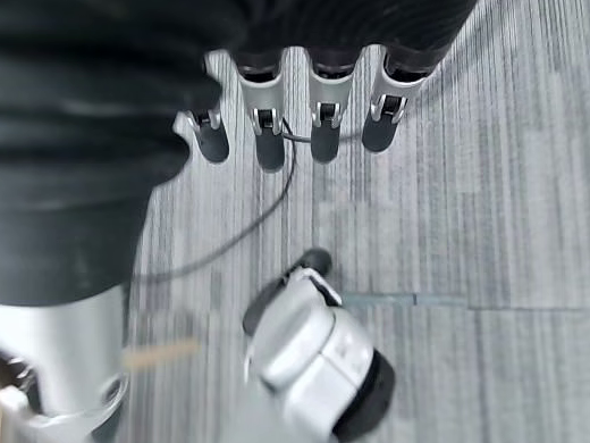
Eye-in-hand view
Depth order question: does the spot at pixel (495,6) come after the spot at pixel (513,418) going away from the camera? yes
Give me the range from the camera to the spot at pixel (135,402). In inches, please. about 23.4 inches
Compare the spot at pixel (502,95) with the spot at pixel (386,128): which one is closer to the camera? the spot at pixel (386,128)
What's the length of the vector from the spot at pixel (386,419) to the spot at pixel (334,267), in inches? about 9.6 inches
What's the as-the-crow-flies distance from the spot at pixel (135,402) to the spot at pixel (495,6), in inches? about 37.1 inches
